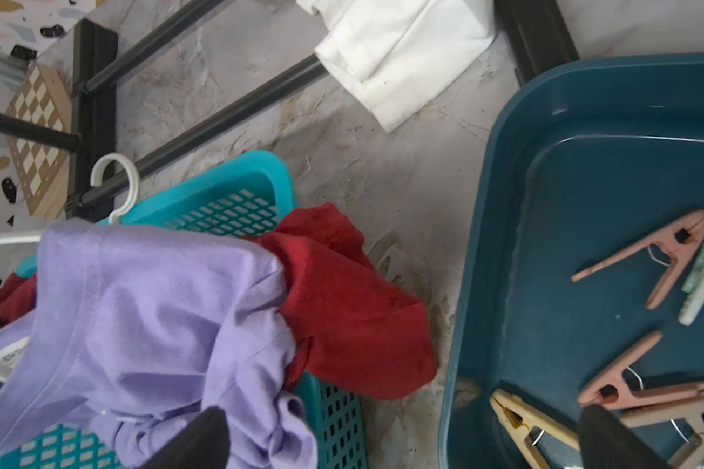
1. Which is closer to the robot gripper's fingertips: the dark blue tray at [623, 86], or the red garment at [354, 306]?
red garment
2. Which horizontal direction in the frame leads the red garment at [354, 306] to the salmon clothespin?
right
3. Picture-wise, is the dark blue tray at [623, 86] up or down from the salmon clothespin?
up
